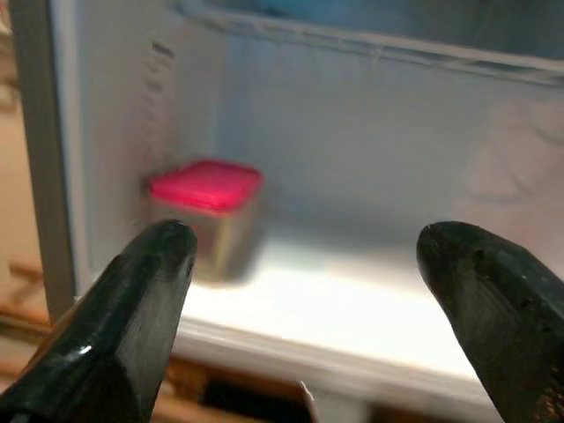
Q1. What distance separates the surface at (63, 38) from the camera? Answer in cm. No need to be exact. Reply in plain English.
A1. Looks like 18 centimetres.

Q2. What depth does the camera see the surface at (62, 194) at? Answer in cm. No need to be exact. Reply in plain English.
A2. About 21 centimetres.

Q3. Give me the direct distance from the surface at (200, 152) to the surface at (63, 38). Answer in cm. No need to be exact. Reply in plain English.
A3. About 19 centimetres.

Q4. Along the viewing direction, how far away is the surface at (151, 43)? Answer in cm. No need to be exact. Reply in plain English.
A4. Approximately 25 centimetres.

